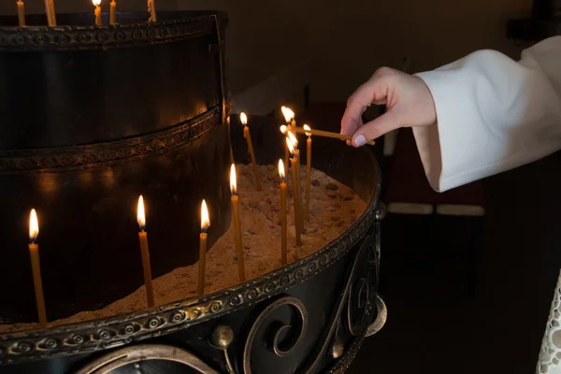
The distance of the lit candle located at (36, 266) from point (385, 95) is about 470 millimeters.
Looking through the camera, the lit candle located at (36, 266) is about 857 millimeters away.
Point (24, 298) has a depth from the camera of 974 millimeters.
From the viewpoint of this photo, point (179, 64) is 1009 millimeters away.
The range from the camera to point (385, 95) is 1078 millimeters.
